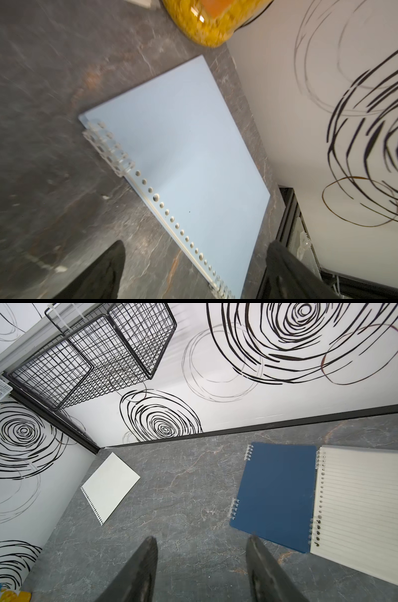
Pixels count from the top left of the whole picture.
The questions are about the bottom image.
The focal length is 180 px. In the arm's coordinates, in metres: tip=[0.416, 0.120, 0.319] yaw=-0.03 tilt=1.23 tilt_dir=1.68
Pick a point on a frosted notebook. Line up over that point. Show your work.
Frosted notebook: pixel (370, 513)
Spot straight below the gripper: (270, 594)
Offset right in the picture ~ 0.192 m
Offset up in the picture ~ 0.097 m
Picture right, in the arm's axes = (cos(yaw), sin(yaw)) = (cos(-0.03), sin(-0.03)) = (1.000, -0.030)
Picture up, in the arm's axes = (-sin(yaw), cos(yaw)) = (0.030, 1.000)
Move = offset right * picture right + offset up * picture up = 0.192 * (1.000, -0.030) + 0.097 * (0.030, 1.000) = (0.195, 0.091) m
Goal = tip + move = (0.416, 0.120) + (0.195, 0.091) = (0.611, 0.211) m
Distance to move = sqrt(0.195**2 + 0.091**2) = 0.215 m
Lined up before the move (within 0.02 m)? 0.215 >= 0.02, so no
